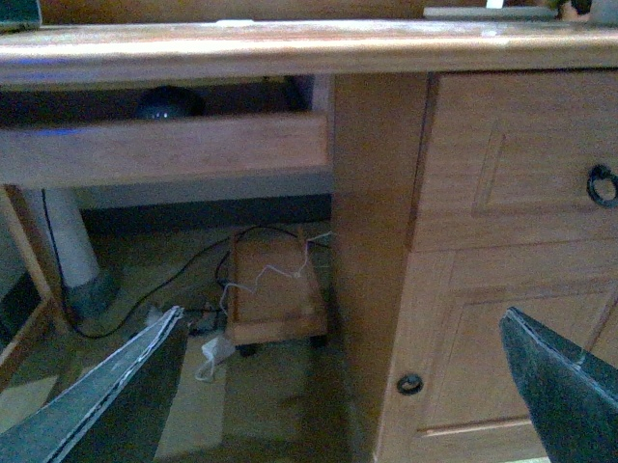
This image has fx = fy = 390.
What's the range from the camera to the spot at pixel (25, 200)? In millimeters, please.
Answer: 913 mm.
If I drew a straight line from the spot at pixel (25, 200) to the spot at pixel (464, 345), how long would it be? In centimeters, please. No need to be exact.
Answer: 100 cm.
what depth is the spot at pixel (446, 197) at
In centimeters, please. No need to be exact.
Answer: 41 cm.
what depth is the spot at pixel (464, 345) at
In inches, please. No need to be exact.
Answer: 21 in.
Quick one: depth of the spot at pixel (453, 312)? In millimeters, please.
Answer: 502 mm.
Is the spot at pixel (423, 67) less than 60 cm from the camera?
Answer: Yes.
